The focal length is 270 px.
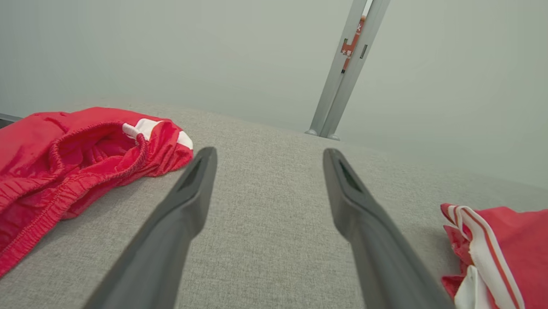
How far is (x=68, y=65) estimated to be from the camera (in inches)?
26.55

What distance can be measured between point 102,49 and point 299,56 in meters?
0.510

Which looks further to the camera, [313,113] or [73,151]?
[313,113]

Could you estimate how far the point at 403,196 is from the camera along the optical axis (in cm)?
35.5

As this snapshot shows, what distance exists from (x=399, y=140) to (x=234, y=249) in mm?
702

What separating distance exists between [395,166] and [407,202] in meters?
0.102

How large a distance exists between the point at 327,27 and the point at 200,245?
59.1cm

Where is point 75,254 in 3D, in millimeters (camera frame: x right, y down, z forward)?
(-149, 75, 194)

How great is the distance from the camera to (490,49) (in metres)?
0.660

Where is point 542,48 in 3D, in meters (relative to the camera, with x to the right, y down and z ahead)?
(0.673, -0.265, 0.657)

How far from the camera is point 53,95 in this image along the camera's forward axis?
71.9 centimetres

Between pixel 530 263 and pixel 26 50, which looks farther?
pixel 26 50

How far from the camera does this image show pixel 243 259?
0.735 ft

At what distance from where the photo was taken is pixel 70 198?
196 millimetres

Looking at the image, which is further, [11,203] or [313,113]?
[313,113]

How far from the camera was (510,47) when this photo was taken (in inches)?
25.84

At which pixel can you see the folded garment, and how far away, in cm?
(530, 272), 22.0 cm

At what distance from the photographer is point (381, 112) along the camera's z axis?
75.0 cm
